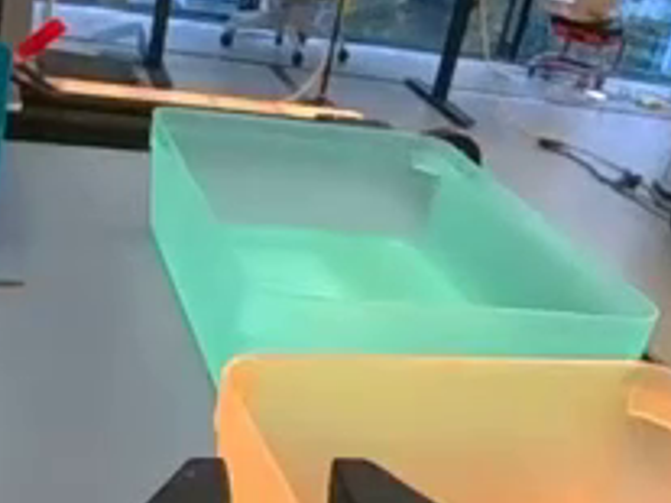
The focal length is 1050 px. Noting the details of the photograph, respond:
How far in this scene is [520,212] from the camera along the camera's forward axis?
0.606 m

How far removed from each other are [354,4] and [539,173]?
971mm

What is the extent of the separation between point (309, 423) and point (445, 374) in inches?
2.05

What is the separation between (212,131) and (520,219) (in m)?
0.183

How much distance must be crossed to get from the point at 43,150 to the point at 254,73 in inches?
113.94

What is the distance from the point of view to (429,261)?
0.664m

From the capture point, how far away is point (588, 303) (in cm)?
53.9

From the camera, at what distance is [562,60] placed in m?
4.543

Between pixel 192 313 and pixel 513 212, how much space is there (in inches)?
7.76

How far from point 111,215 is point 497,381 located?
1.081 ft

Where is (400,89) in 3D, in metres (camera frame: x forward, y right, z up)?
(4.034, 0.224, 0.595)

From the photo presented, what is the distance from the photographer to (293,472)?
0.357m

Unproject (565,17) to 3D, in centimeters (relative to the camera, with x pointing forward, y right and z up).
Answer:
(443.6, 89.8, 92.3)

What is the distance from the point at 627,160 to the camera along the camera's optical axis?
391.6 cm

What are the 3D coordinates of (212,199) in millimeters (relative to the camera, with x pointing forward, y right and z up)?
(636, -76, 31)

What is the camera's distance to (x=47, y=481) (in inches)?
14.73

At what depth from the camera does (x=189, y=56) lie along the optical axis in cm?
356.1

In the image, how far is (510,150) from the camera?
3.729 metres
